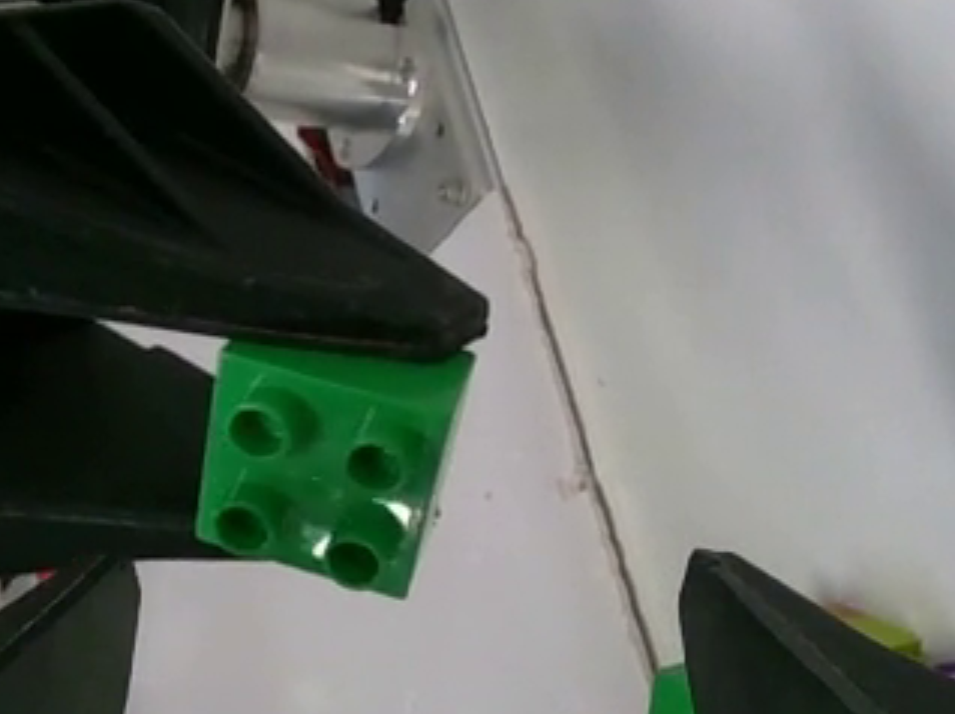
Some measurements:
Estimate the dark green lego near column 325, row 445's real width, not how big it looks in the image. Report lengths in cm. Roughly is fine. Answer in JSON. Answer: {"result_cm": 3}
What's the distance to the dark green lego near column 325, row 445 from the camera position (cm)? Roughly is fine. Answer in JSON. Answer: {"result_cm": 16}
